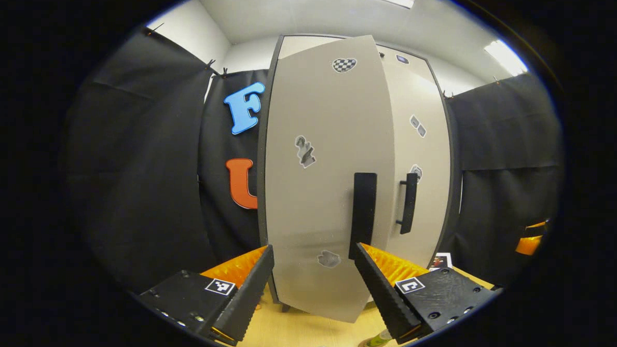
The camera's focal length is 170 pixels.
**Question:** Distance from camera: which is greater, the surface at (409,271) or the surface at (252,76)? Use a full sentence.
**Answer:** From the camera's viewpoint, the farther of the surface at (409,271) and the surface at (252,76) is the surface at (252,76).

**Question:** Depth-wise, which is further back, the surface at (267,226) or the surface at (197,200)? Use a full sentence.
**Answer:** Depth comparison of the surface at (267,226) and the surface at (197,200): the farther is the surface at (197,200).

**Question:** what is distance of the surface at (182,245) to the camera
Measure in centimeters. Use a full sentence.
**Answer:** The distance between the lens and the surface at (182,245) is 57.5 centimetres.

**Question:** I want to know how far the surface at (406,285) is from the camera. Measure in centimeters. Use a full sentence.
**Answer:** The camera sees the surface at (406,285) at a depth of 6.0 centimetres.

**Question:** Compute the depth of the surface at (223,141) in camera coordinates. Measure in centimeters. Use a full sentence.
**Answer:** Looking through the camera, the surface at (223,141) is about 82.4 centimetres away.

